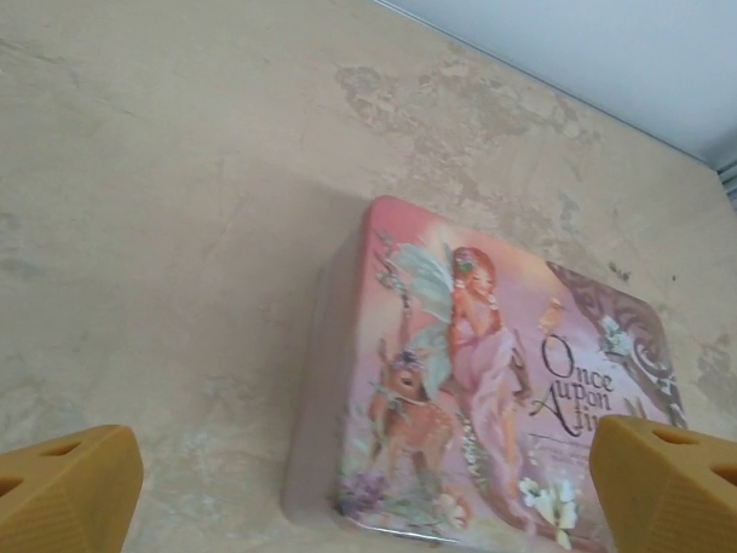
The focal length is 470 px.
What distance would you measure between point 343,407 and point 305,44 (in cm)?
36.3

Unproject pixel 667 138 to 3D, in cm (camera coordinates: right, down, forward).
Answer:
(51.5, -23.8, 81.3)

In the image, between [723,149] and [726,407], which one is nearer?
[726,407]

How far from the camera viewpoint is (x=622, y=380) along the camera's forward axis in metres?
0.308

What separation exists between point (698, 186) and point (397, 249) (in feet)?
2.160

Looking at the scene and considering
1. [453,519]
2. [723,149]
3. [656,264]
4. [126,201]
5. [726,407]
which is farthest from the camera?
[723,149]

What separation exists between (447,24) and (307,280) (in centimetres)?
47.9

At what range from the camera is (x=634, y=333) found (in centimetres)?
33.6

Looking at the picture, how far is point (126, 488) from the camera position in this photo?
90mm

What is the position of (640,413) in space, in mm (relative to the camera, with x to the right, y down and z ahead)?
(172, 86, 301)

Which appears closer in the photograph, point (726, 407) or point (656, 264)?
point (726, 407)

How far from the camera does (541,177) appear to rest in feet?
1.720

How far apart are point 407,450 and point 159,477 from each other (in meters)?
0.130

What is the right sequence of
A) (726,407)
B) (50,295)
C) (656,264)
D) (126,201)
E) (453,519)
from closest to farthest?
(453,519), (50,295), (126,201), (726,407), (656,264)

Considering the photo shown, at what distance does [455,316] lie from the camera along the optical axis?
0.266 m

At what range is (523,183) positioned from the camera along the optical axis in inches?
19.79

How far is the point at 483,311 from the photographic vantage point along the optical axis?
279mm

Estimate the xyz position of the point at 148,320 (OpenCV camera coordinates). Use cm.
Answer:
(-12.8, 2.5, 27.1)

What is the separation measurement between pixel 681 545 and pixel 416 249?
211 mm

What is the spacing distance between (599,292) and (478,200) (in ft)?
0.514

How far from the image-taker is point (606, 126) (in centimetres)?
65.5

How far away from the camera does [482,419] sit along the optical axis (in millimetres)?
244

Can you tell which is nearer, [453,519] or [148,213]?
[453,519]
